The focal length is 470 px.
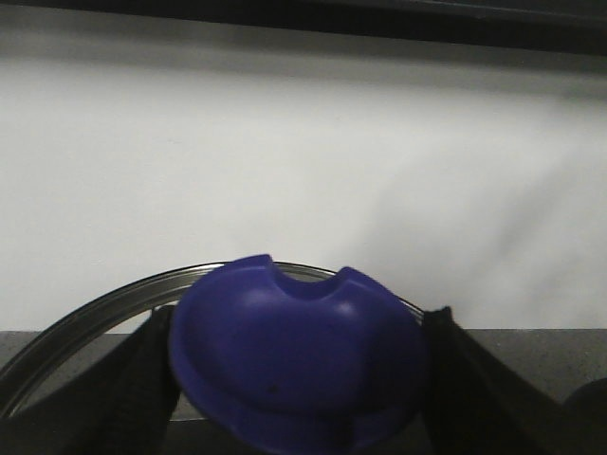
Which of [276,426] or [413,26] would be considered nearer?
[276,426]

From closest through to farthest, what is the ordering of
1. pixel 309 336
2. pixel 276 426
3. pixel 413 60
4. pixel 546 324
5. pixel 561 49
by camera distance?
pixel 276 426
pixel 309 336
pixel 561 49
pixel 413 60
pixel 546 324

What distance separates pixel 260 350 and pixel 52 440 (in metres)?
0.050

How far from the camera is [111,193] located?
15.03 inches

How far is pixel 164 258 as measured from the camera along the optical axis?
0.422m

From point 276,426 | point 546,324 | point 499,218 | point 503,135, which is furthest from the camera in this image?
point 546,324

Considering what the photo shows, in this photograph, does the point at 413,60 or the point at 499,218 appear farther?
the point at 499,218

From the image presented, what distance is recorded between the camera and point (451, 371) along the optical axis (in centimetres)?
9.3

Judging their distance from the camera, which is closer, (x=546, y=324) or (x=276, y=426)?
(x=276, y=426)

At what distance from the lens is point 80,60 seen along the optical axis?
0.326 meters

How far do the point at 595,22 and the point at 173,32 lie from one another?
27.6 centimetres

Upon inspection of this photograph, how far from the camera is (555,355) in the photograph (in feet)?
1.607

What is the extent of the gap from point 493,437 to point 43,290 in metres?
0.441

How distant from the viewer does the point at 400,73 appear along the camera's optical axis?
360mm

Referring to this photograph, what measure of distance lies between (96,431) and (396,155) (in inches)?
13.94

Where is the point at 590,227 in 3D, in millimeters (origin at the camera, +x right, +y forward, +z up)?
(278, 459, -19)

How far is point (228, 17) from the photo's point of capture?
0.274 meters

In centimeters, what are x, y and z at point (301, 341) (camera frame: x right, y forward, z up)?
(-0.1, 11.0, -3.1)

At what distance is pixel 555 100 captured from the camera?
15.27 inches

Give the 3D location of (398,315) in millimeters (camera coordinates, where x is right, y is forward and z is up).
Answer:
(23, 112, -25)

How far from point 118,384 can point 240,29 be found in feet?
0.973

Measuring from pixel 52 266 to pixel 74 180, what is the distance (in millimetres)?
93

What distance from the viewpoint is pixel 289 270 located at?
0.968 feet
